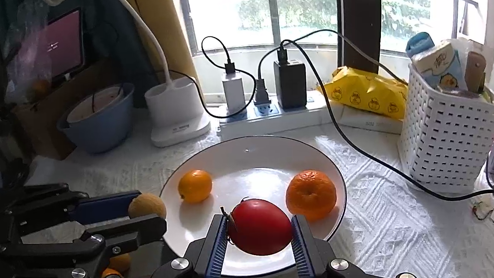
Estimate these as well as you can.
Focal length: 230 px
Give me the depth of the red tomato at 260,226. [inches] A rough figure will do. 4 in
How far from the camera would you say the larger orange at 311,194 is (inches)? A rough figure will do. 7 in
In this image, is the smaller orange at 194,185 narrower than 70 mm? Yes
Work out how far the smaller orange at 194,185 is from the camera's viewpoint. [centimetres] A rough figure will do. 22 cm
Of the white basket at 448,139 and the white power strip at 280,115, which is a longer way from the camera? The white power strip
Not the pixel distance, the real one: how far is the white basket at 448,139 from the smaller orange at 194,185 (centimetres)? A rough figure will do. 25 cm
